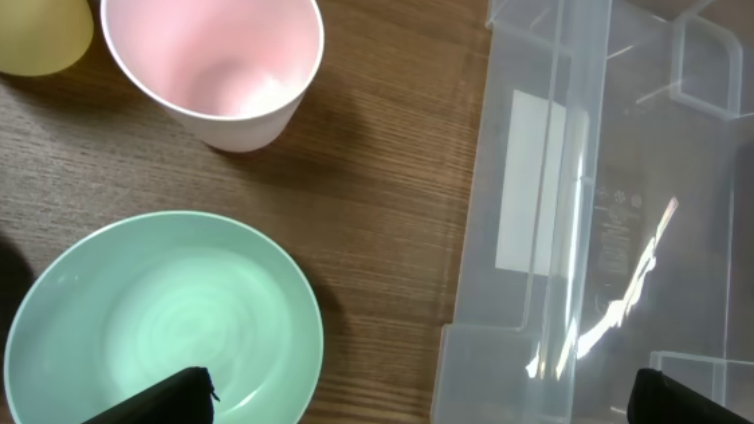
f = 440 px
If a robot asked for the rightmost of the yellow cup located at (x=42, y=20) and the pink cup located at (x=218, y=51) picked the yellow cup located at (x=42, y=20), did it make a mistake?

Yes.

From which side should air be blown at the light blue bowl located at (x=176, y=293) to move it toward the photo's middle, right or left?

Left.

If an outpainting tool extended the scene outward past the pink cup located at (x=218, y=51), away from the yellow cup located at (x=42, y=20), which border would grow, right or left?

Right.

